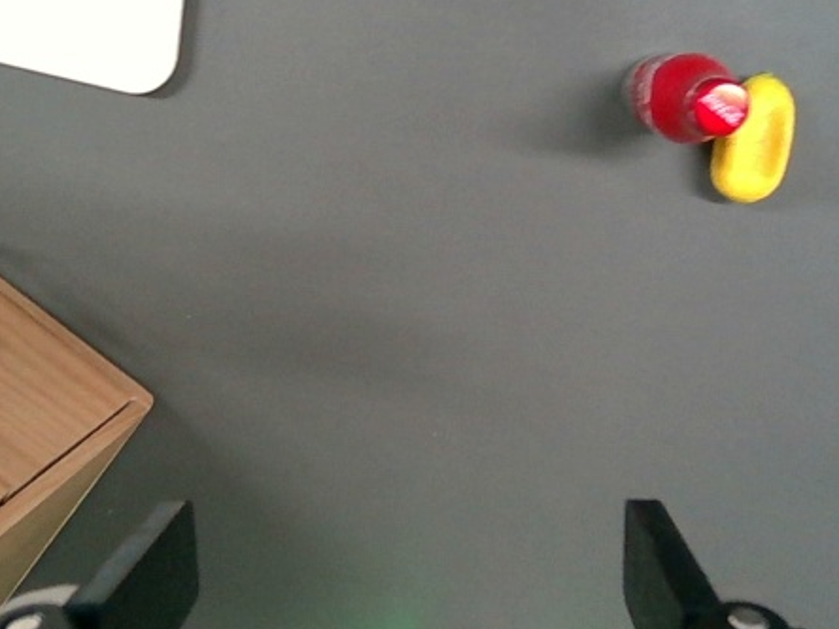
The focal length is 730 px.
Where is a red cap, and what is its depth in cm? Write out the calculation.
Location: (717, 102)
Opposite edges: (719, 80), (719, 136)
Apparent span = 136 − 80 = 56 px
Physical span ≈ 2.7 cm
Depth = focal length × physical span ÷ apparent span = 730 × 2.7 ÷ 56 = 35.2 cm
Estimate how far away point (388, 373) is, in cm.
59.5
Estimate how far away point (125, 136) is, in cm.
56.2
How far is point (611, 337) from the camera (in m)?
0.569
